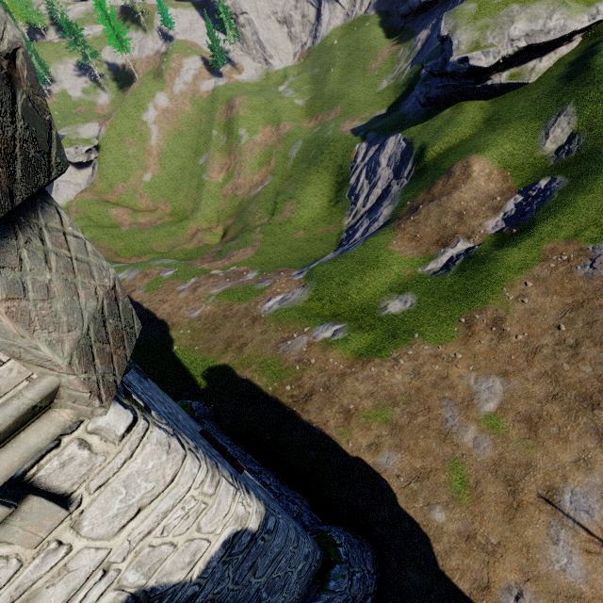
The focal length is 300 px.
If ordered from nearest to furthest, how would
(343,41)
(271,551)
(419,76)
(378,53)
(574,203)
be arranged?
(271,551) → (574,203) → (419,76) → (378,53) → (343,41)

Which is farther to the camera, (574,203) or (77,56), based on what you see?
(77,56)

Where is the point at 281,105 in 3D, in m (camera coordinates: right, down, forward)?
(-3.95, -38.14, 58.81)

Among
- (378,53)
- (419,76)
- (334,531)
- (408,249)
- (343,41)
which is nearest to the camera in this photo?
(334,531)

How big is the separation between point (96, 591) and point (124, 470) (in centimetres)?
150

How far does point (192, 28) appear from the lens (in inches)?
2704

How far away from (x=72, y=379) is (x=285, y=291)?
1014 inches

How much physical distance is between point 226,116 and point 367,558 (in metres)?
69.6

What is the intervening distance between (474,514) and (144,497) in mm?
13811

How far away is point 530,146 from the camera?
24.1 m

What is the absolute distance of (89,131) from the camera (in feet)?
204

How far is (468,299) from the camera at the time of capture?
1873cm

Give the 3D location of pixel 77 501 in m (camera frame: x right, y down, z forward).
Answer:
(-2.06, 1.85, 2.78)

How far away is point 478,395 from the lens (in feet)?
50.0

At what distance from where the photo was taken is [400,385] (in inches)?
650

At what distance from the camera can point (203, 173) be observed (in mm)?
56969

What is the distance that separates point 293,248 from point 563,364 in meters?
28.3

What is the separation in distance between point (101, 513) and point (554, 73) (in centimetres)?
3910

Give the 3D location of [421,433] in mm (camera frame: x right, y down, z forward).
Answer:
(5824, 6418, 14617)

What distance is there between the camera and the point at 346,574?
985 cm

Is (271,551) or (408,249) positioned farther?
(408,249)

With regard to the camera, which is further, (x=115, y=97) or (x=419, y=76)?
(x=115, y=97)

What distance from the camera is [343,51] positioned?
59031mm
